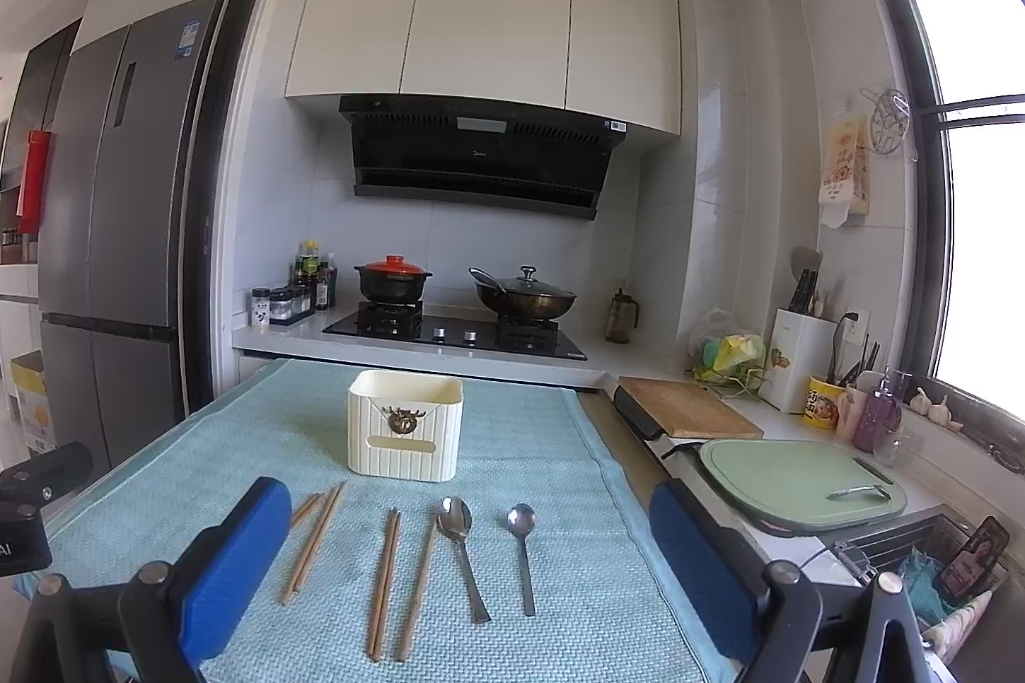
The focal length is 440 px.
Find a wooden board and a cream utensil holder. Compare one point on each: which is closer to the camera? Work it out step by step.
Wooden board: at (689, 411), depth ≈ 77.5 cm
Cream utensil holder: at (402, 430), depth ≈ 59.3 cm
Depths: 59.3 < 77.5
Closer: cream utensil holder
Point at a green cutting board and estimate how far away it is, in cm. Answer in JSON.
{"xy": [779, 481], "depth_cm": 50.1}
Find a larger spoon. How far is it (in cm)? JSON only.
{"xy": [453, 510], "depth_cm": 52.1}
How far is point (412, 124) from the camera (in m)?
1.29
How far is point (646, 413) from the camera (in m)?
0.79
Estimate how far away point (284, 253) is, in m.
1.41
